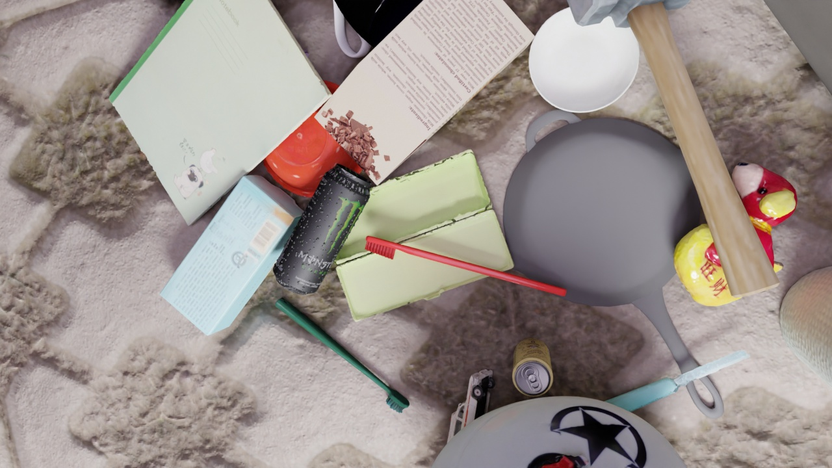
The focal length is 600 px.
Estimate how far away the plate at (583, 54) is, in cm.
59.3
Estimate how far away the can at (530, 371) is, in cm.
60.1
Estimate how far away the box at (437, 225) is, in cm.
64.0
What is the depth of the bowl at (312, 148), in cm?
64.2
